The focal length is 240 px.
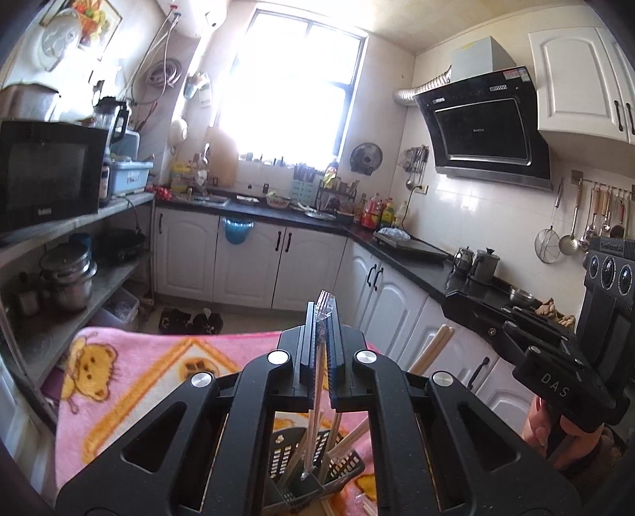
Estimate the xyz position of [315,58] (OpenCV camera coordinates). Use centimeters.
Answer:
(-1.2, -181.5, 175.3)

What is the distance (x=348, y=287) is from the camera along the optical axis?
1.51 meters

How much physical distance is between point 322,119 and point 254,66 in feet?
2.67

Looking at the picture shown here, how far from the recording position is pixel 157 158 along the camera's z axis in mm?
1336

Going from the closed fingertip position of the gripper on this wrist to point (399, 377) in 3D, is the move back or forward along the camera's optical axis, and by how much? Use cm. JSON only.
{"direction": "back", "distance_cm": 6.3}

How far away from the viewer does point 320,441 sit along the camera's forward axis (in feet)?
0.86

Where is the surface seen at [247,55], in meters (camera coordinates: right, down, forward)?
(-0.617, -1.763, 1.587)

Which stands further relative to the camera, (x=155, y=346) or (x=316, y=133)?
(x=316, y=133)

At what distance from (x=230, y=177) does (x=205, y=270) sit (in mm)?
794

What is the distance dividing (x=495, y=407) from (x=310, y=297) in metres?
1.36

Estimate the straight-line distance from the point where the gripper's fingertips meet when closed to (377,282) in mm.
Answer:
1140

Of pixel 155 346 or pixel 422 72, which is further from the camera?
pixel 422 72

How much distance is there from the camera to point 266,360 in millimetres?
76

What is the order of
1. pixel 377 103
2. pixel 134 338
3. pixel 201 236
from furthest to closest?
pixel 377 103, pixel 201 236, pixel 134 338

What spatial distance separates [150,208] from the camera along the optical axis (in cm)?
117.9

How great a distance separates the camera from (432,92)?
111.8cm

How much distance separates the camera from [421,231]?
5.593ft

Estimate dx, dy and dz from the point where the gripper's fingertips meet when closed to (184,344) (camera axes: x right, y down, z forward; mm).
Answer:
(-317, 183, 365)

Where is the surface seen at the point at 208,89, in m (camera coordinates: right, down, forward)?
(-0.868, -1.304, 1.488)

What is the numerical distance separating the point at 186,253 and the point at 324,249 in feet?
2.90

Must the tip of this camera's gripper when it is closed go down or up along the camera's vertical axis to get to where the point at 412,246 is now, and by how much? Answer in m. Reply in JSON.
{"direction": "up", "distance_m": 0.070}

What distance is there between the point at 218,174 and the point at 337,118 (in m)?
1.15

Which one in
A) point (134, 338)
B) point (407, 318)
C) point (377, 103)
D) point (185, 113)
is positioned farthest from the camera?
point (377, 103)

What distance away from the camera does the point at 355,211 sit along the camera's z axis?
1.97 m

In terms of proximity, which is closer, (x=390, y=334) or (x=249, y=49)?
(x=390, y=334)

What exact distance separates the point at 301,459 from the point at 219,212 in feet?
4.40

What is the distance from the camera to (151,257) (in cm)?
126.3
